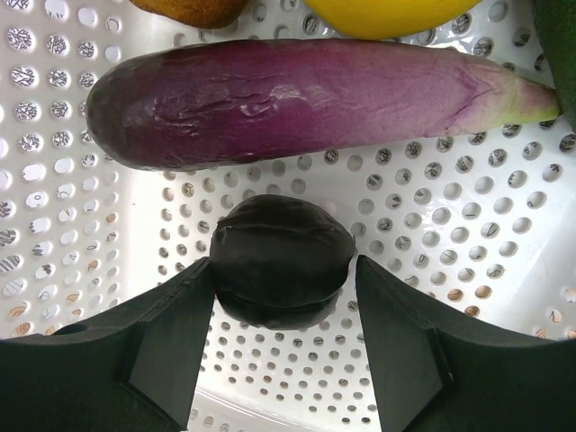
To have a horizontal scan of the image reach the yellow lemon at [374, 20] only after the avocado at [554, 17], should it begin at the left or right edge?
right
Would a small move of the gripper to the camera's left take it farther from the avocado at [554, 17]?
yes
